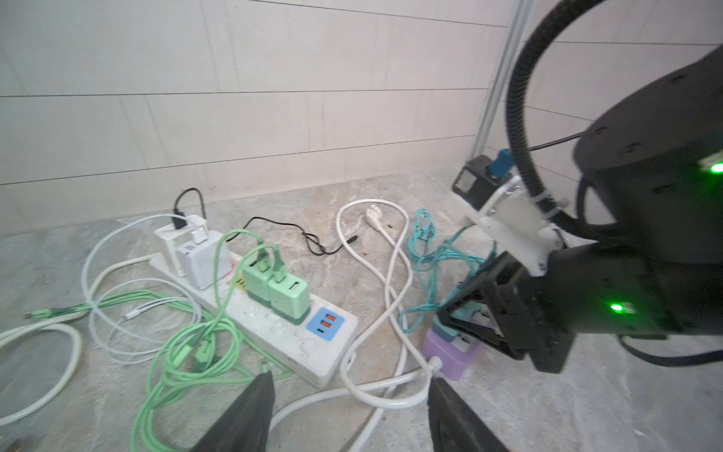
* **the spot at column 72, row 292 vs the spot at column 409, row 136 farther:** The spot at column 409, row 136
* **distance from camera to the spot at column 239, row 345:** 25 centimetres
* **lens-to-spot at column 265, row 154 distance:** 59 centimetres
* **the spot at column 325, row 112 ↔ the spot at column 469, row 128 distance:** 48 centimetres
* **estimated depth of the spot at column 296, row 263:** 41 centimetres
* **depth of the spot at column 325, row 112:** 59 centimetres
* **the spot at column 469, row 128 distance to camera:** 80 centimetres
